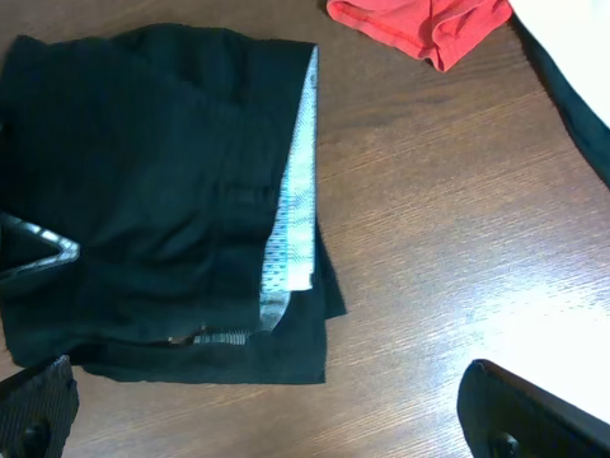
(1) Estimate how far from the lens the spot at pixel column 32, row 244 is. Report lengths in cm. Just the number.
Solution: 28.4
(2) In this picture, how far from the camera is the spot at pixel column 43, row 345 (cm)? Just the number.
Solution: 32.3
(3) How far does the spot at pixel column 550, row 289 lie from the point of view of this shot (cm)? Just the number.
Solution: 35.9
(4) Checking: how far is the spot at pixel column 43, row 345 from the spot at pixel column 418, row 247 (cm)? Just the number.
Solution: 32.5
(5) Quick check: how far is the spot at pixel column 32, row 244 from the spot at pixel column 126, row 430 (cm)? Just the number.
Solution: 18.2
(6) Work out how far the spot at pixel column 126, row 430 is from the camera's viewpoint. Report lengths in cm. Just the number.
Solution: 34.7
